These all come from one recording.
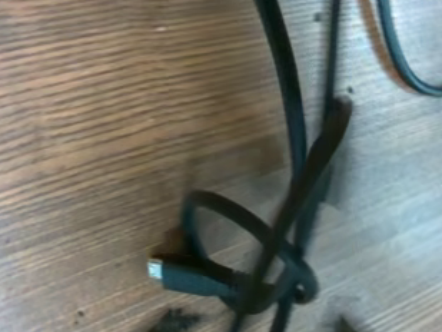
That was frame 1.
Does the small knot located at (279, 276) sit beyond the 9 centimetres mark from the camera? Yes
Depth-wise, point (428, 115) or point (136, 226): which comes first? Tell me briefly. I'd say point (136, 226).
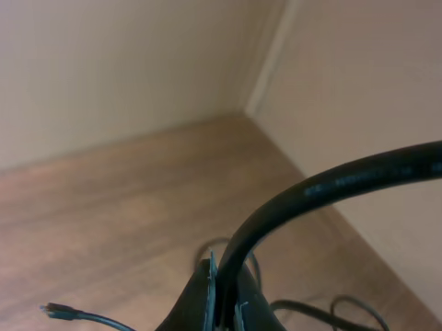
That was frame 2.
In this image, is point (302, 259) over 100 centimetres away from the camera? No
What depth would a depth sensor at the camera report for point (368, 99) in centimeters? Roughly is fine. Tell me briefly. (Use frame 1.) I'd say 21 centimetres.
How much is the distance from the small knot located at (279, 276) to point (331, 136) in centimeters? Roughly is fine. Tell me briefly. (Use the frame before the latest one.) Roughly 7 centimetres in a straight line.
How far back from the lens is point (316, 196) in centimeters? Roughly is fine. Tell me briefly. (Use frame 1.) About 22 centimetres.
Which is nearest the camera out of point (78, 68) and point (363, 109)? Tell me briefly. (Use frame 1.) Pretty sure it's point (78, 68).
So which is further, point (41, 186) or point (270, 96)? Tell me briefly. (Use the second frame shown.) It would be point (270, 96).
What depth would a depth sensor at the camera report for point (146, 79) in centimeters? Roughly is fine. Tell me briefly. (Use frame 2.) Somewhere near 54 centimetres.
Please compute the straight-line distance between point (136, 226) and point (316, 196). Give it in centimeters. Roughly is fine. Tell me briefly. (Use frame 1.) Around 9 centimetres.
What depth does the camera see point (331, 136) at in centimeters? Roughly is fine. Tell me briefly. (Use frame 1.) 21 centimetres or so.
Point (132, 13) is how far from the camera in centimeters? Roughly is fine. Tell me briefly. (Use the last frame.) The depth is 44 centimetres.
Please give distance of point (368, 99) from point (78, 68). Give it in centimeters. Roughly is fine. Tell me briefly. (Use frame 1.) Straight line: 13 centimetres.
